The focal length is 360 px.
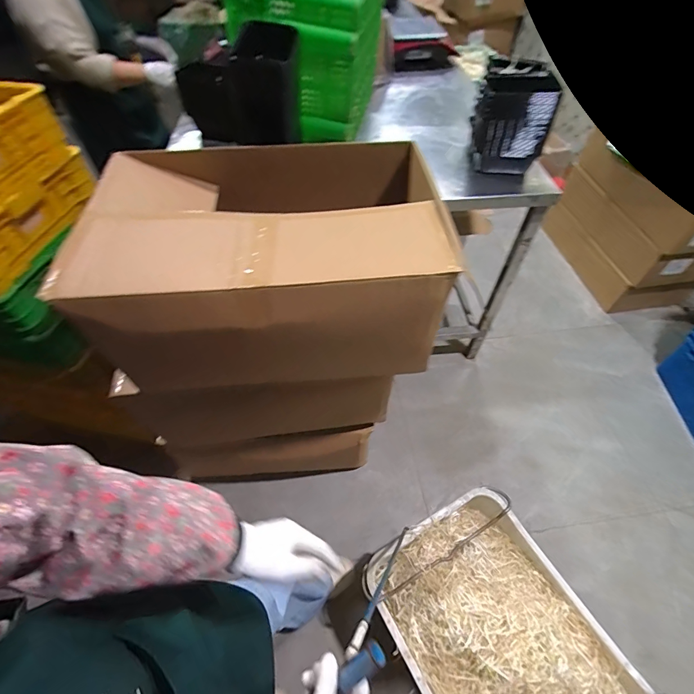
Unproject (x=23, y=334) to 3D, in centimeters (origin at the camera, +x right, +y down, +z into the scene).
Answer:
(-74.0, -2.9, 83.4)

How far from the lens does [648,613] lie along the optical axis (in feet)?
3.566

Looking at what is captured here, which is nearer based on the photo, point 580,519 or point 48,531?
point 48,531

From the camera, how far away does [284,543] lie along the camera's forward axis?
0.458 m

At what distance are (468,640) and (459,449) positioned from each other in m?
0.679

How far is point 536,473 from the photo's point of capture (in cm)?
134.3

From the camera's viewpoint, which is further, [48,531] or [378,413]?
[378,413]

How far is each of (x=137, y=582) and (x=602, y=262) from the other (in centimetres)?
236.4

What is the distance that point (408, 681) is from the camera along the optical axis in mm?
996

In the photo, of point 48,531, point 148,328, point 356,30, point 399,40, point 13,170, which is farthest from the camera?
point 399,40

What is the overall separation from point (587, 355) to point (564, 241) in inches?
31.42

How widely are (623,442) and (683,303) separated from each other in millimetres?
917

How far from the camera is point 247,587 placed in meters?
0.742

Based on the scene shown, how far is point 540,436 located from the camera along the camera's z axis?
4.669ft

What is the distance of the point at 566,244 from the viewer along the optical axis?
82.69 inches

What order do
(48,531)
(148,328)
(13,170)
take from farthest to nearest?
(13,170)
(148,328)
(48,531)

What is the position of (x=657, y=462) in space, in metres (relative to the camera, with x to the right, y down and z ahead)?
(1.153, 0.429, 1.351)

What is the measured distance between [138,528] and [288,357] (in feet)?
1.306

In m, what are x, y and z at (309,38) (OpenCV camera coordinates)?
(-0.085, -0.699, 0.825)

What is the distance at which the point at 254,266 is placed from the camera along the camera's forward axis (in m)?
0.620

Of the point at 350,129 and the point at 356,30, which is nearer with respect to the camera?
the point at 356,30

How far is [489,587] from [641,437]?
0.978 m

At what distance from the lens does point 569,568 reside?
1160 mm
